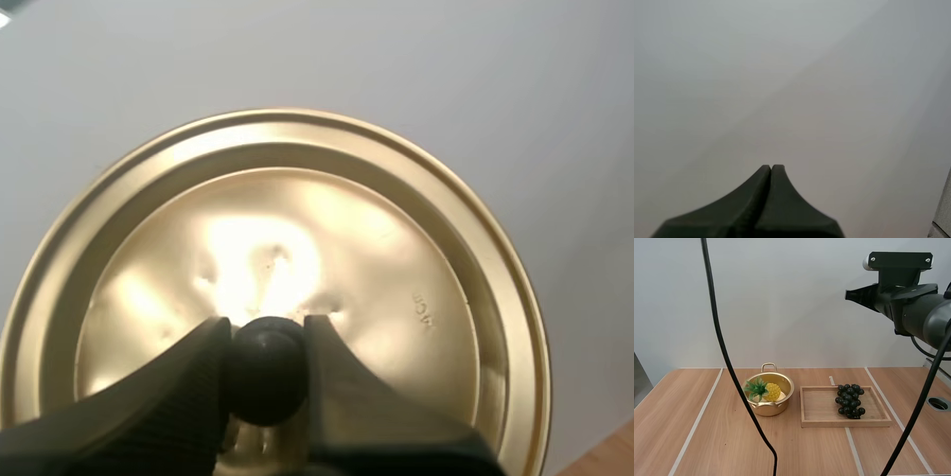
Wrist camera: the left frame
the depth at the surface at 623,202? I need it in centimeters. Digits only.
44.9

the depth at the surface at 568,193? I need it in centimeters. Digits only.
42.8

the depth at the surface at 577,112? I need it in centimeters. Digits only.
40.3

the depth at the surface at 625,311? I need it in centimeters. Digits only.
50.2

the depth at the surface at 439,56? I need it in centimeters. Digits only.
37.9

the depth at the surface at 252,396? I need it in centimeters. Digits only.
11.6

